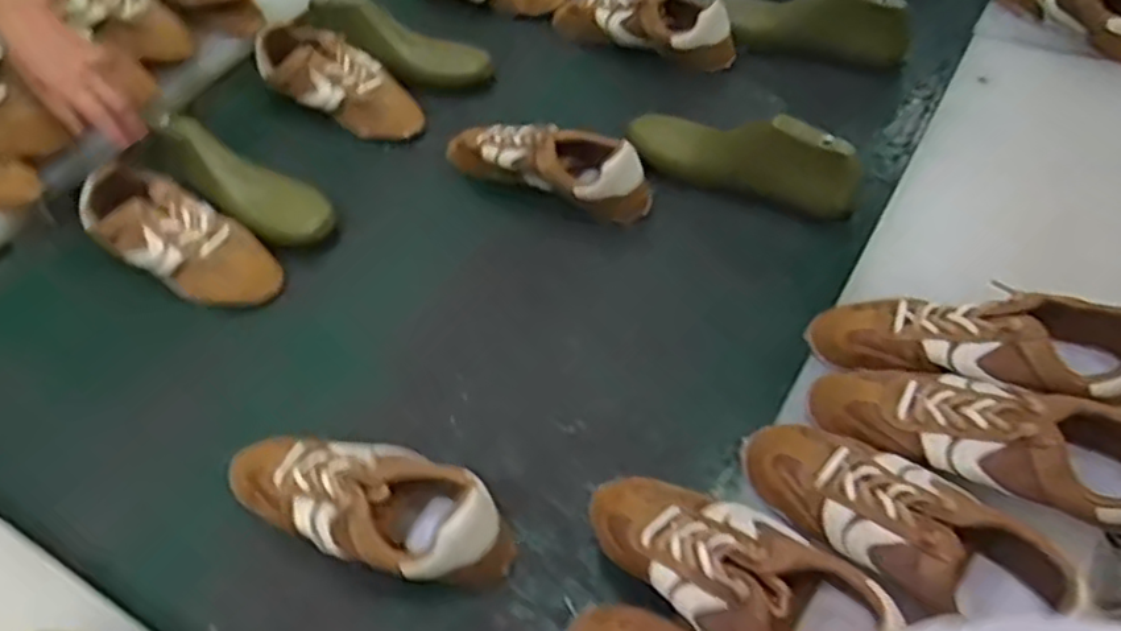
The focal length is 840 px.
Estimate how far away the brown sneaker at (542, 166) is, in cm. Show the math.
Opposite edges: (448, 142), (651, 192)
Physical span across the line of sight ≈ 23.0 cm
Span in pixels = sqrt((651 - 448)^2 + (192 - 142)^2) = 209 px
Depth = focal length * physical span / span in pixels = 840 * 23.0 / 209 = 92.4 cm
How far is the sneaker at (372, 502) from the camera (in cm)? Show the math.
Opposite edges: (230, 461), (516, 549)
Physical span across the line of sight ≈ 24.6 cm
Span in pixels = sqrt((516 - 230)^2 + (549 - 461)^2) = 299 px
Depth = focal length * physical span / span in pixels = 840 * 24.6 / 299 = 69.1 cm
